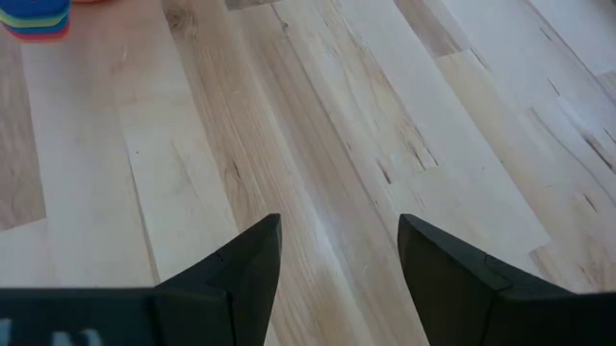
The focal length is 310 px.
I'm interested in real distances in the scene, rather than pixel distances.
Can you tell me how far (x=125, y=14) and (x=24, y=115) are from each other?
0.284ft

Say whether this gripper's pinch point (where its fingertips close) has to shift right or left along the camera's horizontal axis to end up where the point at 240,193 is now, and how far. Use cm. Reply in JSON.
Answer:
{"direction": "left", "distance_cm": 4.8}

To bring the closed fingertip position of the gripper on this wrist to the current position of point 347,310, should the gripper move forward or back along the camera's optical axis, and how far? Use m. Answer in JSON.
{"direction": "forward", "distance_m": 0.037}

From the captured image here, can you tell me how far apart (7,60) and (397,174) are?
23.3 centimetres

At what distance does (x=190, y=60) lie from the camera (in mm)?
190

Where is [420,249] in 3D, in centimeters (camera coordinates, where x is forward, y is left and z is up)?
(8.8, -3.0, -2.1)

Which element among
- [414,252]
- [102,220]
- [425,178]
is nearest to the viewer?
[414,252]

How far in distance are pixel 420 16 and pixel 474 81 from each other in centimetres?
6.1

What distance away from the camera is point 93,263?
0.14 m

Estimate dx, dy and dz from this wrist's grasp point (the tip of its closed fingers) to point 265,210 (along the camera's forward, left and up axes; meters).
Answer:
(0.051, 0.035, 0.000)

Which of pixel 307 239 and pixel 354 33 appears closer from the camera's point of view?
pixel 307 239

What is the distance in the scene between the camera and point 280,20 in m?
0.21

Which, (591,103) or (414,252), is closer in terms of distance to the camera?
(414,252)

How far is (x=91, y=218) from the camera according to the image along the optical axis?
0.493 ft

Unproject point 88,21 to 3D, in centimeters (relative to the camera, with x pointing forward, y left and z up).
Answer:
(19.6, 14.2, 9.7)

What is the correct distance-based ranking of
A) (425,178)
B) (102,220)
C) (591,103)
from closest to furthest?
(102,220)
(425,178)
(591,103)

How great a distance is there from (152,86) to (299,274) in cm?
13.6

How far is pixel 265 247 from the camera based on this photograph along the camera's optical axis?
0.08 m

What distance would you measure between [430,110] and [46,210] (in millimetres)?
214

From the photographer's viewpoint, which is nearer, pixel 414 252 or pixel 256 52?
pixel 414 252

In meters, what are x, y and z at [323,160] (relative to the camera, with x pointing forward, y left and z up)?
(0.174, -0.006, 0.008)

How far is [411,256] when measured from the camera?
0.09 meters

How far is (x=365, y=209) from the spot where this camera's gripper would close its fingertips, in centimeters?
5.9

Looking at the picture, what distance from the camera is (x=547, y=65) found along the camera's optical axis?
8.48 inches

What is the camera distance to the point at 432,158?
0.18 m

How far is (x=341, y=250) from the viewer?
0.16 meters

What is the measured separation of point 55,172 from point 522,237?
246 mm
